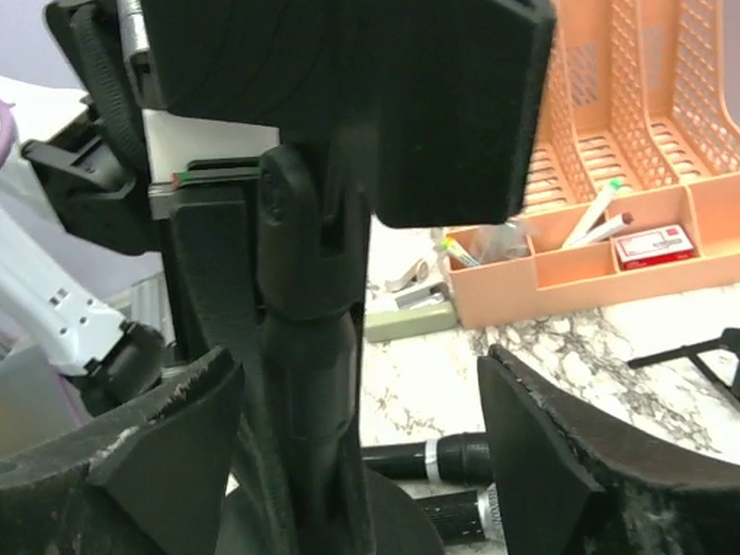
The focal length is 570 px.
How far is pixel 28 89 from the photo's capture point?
320 mm

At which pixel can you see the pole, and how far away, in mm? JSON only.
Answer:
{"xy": [306, 368], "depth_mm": 139}

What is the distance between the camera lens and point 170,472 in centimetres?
9.9

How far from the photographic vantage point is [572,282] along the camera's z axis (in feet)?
1.869

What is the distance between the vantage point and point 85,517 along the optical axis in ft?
0.234

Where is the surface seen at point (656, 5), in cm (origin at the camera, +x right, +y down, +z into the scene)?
(34.6, -32.9, 67.7)

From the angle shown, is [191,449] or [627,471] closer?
[627,471]

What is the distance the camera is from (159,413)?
98mm

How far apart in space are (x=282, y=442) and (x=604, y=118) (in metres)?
0.756

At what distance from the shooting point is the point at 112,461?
0.259 feet

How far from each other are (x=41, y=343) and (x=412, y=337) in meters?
0.360

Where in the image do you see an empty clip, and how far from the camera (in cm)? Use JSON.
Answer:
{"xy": [406, 61], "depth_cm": 7.6}

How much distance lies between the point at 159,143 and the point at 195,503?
0.113 metres

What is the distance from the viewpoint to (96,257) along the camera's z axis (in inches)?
32.06

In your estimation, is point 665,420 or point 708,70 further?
point 708,70

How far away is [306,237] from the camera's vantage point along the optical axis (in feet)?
0.385

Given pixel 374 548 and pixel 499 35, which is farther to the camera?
pixel 374 548

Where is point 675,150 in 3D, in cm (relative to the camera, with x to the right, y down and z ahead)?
(39.5, -16.5, 72.6)

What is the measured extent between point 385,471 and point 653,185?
1.459 ft
